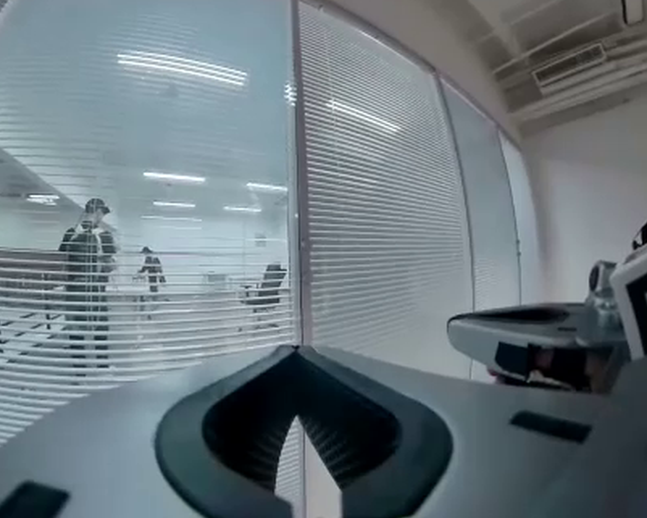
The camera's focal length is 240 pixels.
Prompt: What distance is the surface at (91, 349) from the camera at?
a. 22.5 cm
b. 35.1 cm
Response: b

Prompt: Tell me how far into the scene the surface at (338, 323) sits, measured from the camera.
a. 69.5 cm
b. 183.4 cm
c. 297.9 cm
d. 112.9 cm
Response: a

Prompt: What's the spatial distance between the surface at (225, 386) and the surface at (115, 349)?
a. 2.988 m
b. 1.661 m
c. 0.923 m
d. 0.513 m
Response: d

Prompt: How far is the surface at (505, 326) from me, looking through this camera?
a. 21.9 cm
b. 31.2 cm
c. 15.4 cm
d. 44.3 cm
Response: c

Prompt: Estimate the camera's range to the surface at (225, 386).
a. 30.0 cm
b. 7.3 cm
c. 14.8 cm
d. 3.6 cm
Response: b

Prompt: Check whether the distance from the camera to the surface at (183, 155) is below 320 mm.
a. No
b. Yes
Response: a

